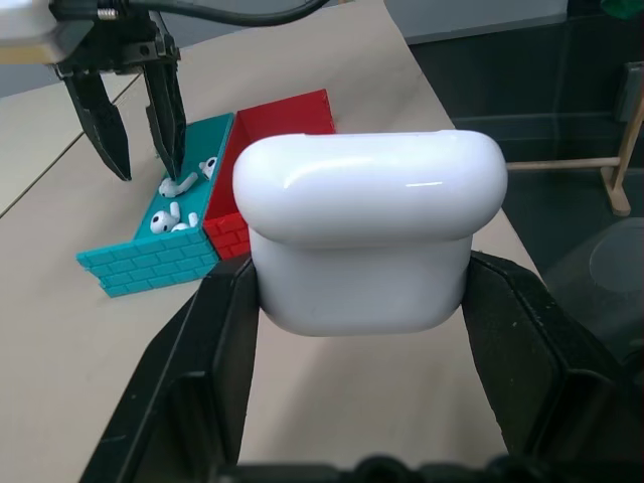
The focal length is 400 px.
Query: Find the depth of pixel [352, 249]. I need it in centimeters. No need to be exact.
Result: Roughly 8 cm.
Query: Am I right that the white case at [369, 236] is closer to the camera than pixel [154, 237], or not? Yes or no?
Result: Yes.
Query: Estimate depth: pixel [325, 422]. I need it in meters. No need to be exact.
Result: Roughly 0.14 m.
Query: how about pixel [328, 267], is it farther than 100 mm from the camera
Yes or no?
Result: No.
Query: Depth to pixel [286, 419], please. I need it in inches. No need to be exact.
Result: Roughly 6 in.
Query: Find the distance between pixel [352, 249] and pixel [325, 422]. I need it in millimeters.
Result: Roughly 82 mm.
